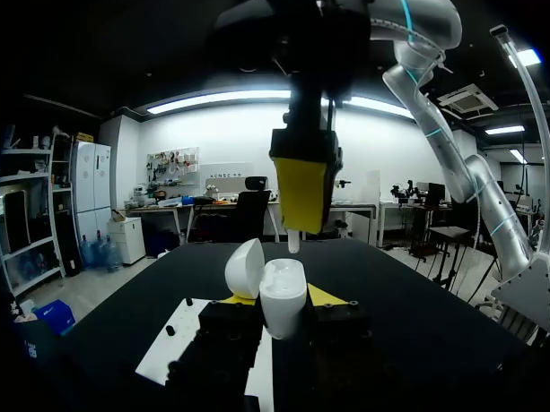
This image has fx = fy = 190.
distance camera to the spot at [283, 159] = 3 inches
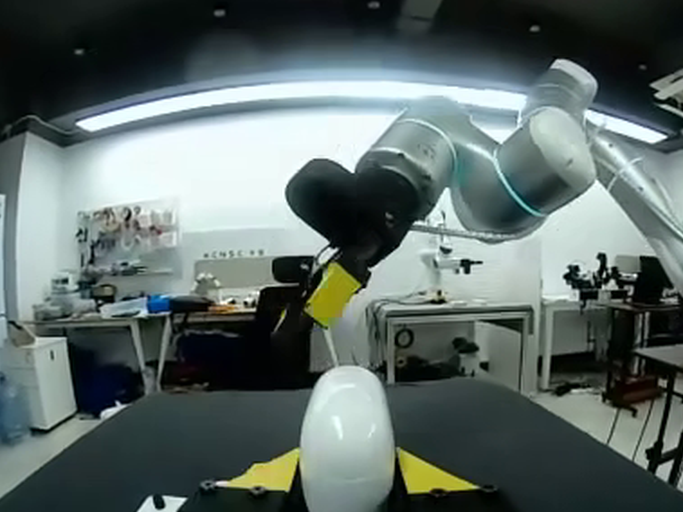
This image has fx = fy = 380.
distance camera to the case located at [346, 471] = 3 inches
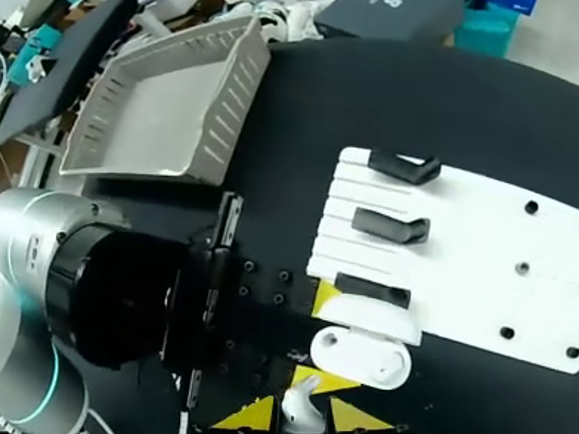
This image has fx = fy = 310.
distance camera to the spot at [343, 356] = 5 inches
